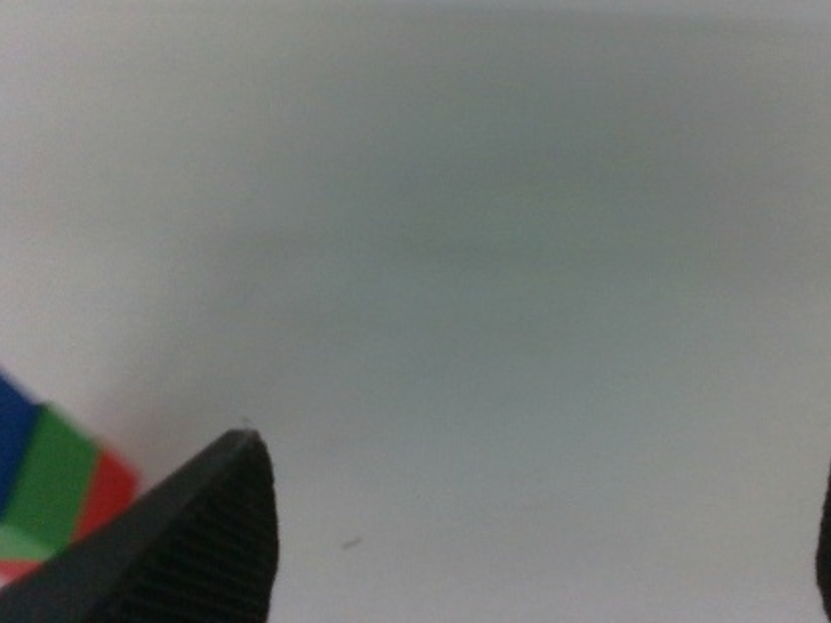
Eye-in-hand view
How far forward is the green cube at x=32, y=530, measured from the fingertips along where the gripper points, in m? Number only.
0.194

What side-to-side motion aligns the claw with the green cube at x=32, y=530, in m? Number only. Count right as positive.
-0.187

